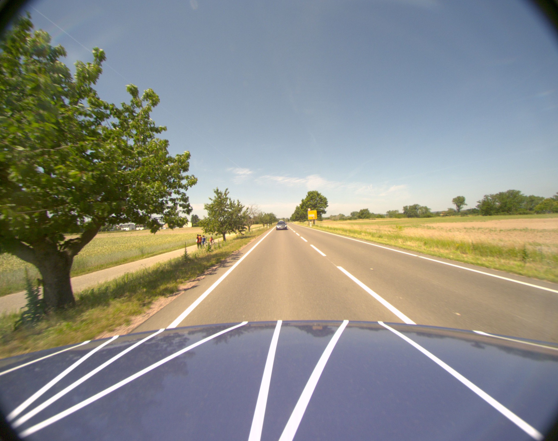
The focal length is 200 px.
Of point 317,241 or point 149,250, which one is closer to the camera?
point 317,241

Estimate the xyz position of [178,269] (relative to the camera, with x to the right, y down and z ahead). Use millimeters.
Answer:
(-4071, 1862, 7867)

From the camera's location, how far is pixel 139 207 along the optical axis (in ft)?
16.7

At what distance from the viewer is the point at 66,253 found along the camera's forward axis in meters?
5.20

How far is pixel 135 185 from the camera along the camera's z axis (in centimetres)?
559

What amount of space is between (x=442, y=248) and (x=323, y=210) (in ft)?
149

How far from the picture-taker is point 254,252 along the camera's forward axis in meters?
10.6

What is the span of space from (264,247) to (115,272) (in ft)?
30.6

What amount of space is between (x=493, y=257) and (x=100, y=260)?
21.6 metres

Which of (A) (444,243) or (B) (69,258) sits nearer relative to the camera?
(B) (69,258)

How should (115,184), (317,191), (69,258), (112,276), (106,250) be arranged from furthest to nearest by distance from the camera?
(317,191) → (106,250) → (112,276) → (69,258) → (115,184)

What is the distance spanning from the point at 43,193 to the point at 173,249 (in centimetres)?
1927

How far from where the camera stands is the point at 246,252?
10901 millimetres

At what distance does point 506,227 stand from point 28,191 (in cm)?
4371

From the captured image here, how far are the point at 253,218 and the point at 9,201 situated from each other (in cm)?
3085

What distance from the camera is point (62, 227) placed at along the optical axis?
412 cm

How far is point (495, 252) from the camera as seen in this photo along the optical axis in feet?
24.3

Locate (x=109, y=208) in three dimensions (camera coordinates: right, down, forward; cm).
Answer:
(-472, -39, 541)

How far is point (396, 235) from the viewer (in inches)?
541

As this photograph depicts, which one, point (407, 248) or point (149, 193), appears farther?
point (407, 248)

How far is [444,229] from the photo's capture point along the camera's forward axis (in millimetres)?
28761

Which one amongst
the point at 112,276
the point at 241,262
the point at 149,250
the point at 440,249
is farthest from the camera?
the point at 149,250

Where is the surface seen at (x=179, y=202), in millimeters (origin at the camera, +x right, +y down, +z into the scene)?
(-3198, -653, 6242)
